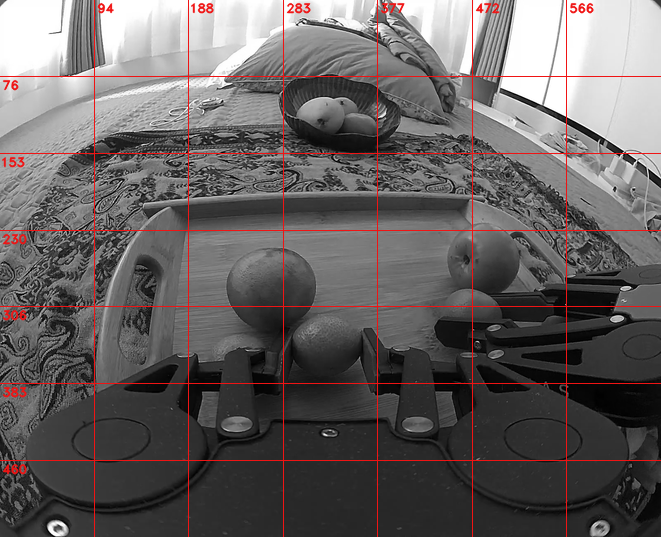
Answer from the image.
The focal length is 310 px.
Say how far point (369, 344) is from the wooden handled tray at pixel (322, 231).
16.2 cm

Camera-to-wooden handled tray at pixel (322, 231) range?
27.0 cm

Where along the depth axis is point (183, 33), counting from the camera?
108.4 cm

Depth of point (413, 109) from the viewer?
77.3 cm

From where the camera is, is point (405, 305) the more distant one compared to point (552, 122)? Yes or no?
No

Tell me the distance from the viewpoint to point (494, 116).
116.3 cm

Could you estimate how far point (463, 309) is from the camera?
17.5 cm

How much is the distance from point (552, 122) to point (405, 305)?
145.6 cm

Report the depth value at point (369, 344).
12.1 cm

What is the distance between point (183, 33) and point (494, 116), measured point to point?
155.6 cm

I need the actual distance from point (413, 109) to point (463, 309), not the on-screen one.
76.7 cm

